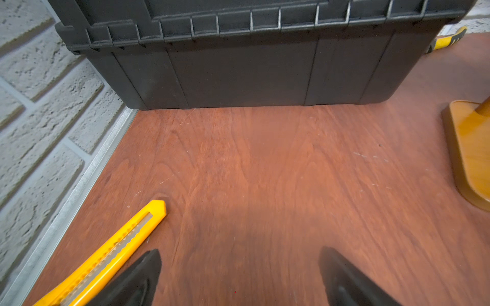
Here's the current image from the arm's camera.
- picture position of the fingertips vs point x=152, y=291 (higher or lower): higher
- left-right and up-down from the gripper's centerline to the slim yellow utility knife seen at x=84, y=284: left: 5.0 in, then down: 2.4 in
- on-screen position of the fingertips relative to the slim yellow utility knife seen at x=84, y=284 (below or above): above
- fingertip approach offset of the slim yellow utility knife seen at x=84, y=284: 0.7 in
